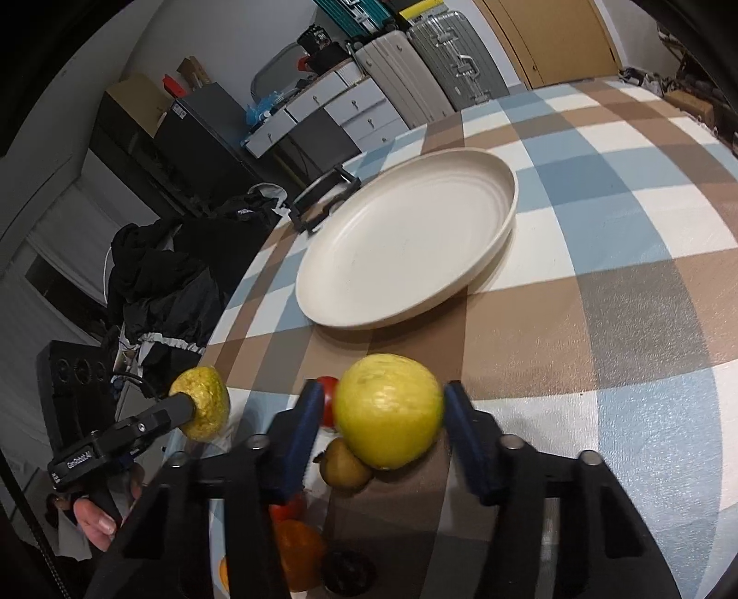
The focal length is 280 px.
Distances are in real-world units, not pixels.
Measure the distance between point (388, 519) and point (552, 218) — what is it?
202 millimetres

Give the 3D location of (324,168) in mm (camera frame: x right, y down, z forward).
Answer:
(-506, -1312, 2192)

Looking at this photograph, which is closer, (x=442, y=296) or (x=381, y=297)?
(x=442, y=296)

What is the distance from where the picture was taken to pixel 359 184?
13.69 inches

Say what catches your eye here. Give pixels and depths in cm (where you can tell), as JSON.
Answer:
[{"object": "smooth round fruit", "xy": [388, 410], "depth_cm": 10.2}, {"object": "plate", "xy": [505, 208]}]

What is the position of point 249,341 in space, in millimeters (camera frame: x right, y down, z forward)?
(-154, 26, 303)

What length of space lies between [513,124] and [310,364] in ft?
1.150

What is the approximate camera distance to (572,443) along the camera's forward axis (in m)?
0.088

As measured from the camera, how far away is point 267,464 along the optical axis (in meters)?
0.070

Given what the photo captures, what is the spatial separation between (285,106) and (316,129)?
573mm

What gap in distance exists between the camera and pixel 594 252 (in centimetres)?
12.5

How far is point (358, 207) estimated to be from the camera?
0.940 ft

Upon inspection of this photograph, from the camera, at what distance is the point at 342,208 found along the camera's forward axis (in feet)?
0.940

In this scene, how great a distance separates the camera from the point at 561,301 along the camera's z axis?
125mm

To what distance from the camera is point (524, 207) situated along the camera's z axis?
176 millimetres

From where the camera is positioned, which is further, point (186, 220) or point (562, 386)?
point (186, 220)

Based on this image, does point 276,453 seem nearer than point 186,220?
Yes

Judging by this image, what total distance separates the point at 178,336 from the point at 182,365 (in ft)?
0.276
